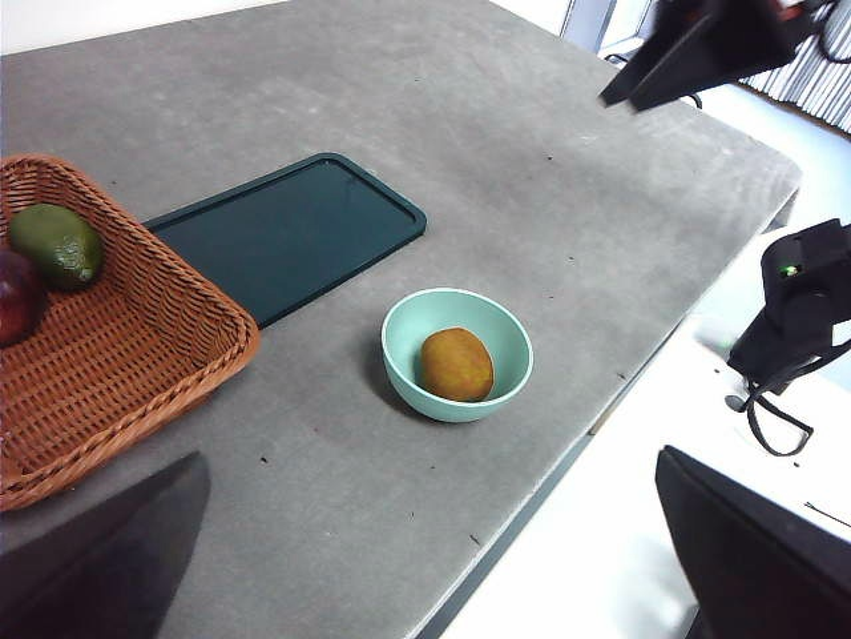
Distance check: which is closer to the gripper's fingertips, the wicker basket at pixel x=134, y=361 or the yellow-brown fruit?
yellow-brown fruit
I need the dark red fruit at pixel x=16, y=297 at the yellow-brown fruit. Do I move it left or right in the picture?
right
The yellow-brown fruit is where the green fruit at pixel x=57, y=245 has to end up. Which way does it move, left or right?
right
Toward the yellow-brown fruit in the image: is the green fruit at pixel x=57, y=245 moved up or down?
down
